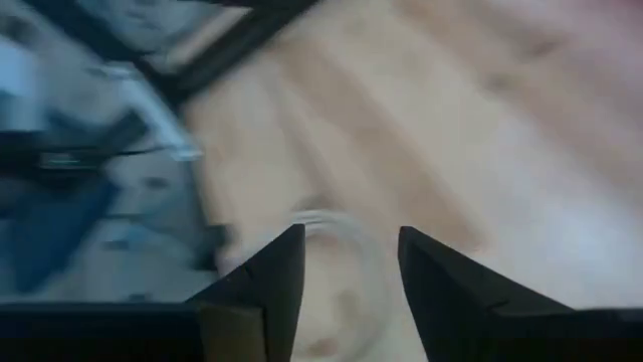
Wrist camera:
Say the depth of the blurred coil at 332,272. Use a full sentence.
Seen from the camera, the blurred coil at 332,272 lies at a depth of 0.315 m.
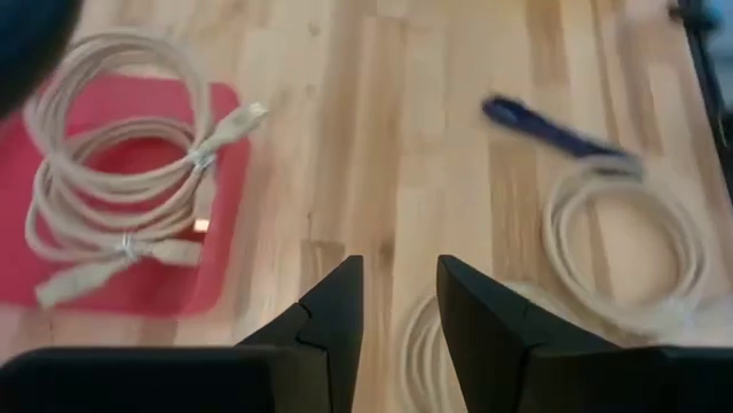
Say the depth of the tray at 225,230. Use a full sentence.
Seen from the camera, the tray at 225,230 lies at a depth of 0.321 m.
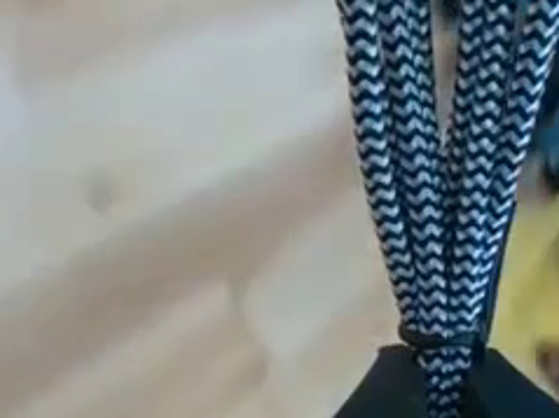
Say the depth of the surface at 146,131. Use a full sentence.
Seen from the camera, the surface at 146,131 lies at a depth of 0.345 m.
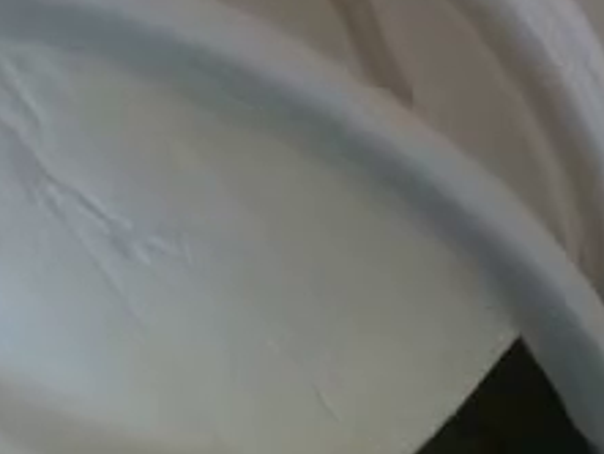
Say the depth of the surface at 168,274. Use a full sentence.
Seen from the camera, the surface at 168,274 lies at a depth of 0.112 m.
